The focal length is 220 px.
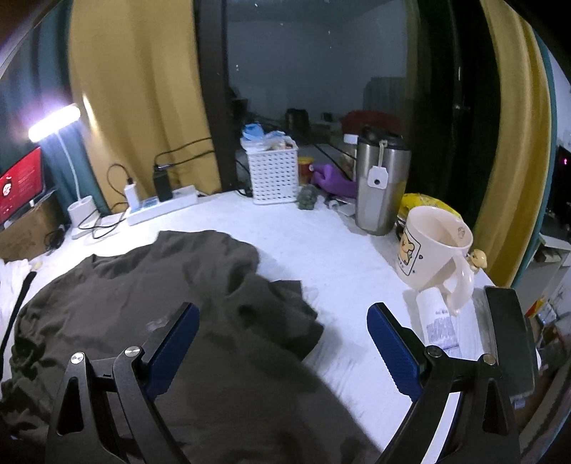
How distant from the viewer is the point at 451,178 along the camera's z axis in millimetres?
624

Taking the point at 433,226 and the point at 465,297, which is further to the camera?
the point at 433,226

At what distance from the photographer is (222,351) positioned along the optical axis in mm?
190

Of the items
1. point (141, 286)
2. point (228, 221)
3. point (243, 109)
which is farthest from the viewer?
point (243, 109)

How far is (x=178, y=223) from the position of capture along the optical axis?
415mm

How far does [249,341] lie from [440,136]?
0.913 meters

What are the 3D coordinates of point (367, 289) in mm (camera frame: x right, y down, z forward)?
(105, 57, 255)

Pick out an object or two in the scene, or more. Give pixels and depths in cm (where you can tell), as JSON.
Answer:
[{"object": "cream mug", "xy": [434, 246], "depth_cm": 20.0}, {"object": "steel tumbler", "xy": [382, 189], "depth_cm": 27.5}, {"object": "crumpled sleeve", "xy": [286, 307], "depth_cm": 19.6}, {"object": "shirt", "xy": [161, 321]}]

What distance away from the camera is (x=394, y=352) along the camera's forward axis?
7.4 cm

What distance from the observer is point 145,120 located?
14.35 inches

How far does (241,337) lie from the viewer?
0.195 m

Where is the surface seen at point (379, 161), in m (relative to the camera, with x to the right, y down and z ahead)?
(0.127, -0.108, 0.256)

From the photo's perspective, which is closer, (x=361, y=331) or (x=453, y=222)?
(x=361, y=331)

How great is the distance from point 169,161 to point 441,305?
0.578m

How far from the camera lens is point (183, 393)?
156mm

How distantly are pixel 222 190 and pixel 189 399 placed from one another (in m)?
0.465

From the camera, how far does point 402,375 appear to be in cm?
6.5

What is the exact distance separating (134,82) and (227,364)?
21.52 inches
